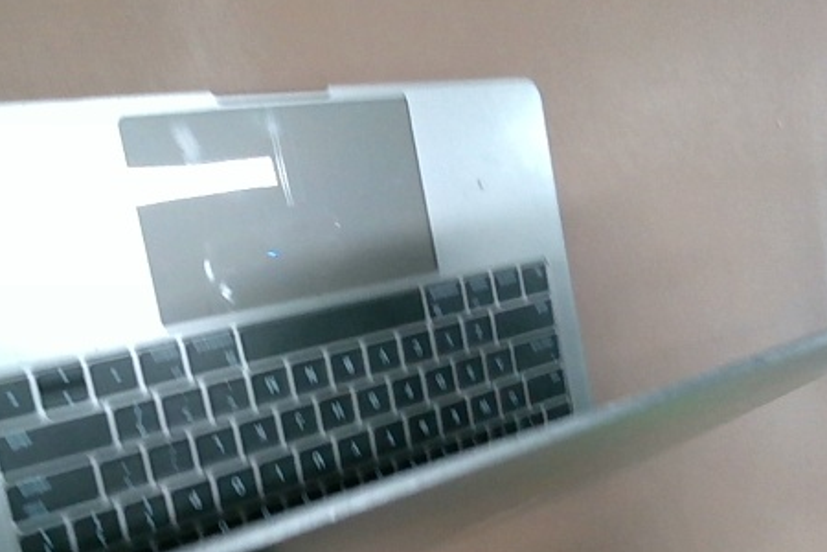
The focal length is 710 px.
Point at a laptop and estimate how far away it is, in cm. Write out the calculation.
Pixel: (203, 315)
Edges: (193, 92), (301, 531)
Size in the image = sqrt((301 - 193)^2 + (531 - 92)^2) = 452 px
Actual size ≈ 17.2 cm
Distance from the camera = focal length * actual size / size in the image = 710 * 17.2 / 452 = 27.0 cm
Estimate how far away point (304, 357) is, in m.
0.298
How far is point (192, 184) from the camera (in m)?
0.274
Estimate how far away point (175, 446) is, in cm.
27.2
